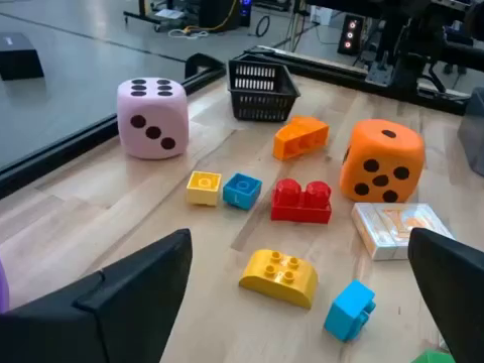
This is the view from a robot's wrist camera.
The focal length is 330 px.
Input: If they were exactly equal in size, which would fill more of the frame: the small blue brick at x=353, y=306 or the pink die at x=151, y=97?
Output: the small blue brick
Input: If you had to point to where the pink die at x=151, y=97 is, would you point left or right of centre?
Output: left
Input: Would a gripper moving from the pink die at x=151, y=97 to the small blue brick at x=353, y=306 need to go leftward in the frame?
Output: no
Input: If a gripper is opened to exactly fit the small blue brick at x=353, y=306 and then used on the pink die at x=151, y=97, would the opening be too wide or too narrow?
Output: too narrow
